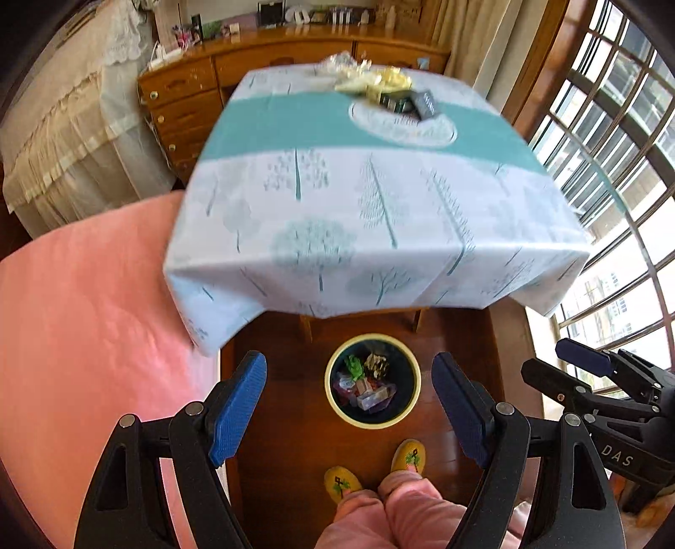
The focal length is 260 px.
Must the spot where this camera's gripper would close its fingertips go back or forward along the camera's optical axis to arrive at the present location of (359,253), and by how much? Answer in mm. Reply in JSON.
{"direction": "forward", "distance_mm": 137}

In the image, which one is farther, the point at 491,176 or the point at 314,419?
the point at 314,419

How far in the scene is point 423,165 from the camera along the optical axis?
332 millimetres

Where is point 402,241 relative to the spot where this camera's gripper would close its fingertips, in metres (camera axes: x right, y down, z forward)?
(0.059, -0.087, 0.143)

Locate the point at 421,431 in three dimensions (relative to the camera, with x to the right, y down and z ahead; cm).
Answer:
(25.0, 47.7, 76.0)

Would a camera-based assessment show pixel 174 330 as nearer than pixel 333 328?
Yes

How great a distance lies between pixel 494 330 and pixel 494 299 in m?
0.480

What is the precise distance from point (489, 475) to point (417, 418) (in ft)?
2.802

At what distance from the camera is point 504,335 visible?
755 mm

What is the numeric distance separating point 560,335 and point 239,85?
1112 mm

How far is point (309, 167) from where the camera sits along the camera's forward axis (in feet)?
1.039

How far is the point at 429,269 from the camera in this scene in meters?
0.306

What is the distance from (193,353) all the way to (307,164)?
14.19 inches

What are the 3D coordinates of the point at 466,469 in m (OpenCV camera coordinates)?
(0.431, 0.646, 0.702)

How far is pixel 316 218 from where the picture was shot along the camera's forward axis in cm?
28.0

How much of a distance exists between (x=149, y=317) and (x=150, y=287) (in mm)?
54

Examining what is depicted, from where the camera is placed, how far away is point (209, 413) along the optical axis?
0.069 metres

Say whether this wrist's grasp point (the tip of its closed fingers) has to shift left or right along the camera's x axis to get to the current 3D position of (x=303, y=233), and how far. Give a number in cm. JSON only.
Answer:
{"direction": "left", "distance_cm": 4.6}

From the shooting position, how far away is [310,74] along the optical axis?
1.557 ft

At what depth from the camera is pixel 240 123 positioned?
36.8cm

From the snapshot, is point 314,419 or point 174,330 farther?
point 314,419

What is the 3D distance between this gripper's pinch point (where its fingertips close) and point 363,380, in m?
0.646

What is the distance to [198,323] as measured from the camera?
329mm

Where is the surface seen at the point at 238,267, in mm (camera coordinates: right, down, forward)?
(-117, -24, 260)

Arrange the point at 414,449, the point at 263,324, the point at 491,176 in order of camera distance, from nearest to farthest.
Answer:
the point at 491,176
the point at 414,449
the point at 263,324

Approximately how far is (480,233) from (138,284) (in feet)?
1.824

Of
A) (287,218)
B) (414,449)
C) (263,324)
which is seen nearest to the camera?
(287,218)
